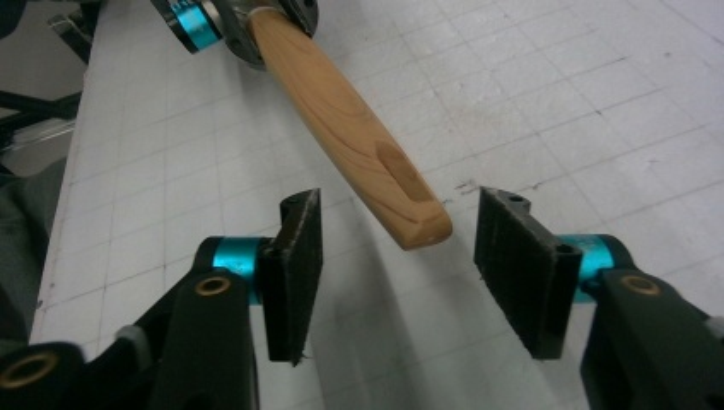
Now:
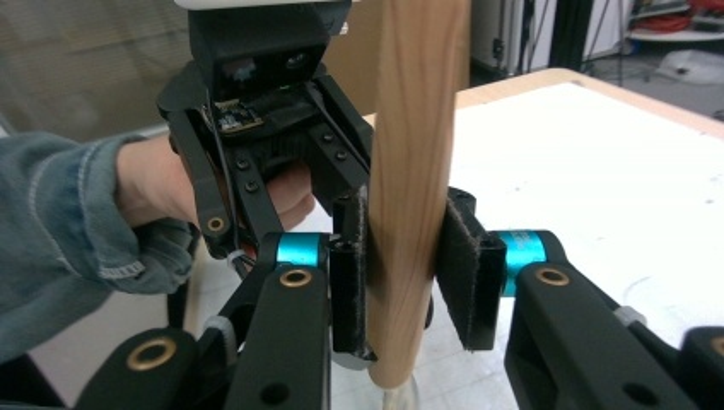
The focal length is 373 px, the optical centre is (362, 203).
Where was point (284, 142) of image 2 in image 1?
out of view
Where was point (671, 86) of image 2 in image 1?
out of view
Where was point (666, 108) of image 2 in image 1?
out of view
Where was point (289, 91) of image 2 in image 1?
out of view
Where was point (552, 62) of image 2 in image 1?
out of view
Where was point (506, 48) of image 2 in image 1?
out of view
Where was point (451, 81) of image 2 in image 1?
moved
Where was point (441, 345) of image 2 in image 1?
[375, 36]
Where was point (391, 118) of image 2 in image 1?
moved
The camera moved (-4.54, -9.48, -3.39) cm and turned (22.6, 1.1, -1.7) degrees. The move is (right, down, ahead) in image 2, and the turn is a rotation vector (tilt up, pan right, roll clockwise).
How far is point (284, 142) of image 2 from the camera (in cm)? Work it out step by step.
In image 1: out of view, so can't triangulate
Estimated depth ≈ 15.8 cm
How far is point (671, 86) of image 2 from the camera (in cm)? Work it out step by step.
In image 1: out of view, so can't triangulate
Estimated depth ≈ 188.4 cm
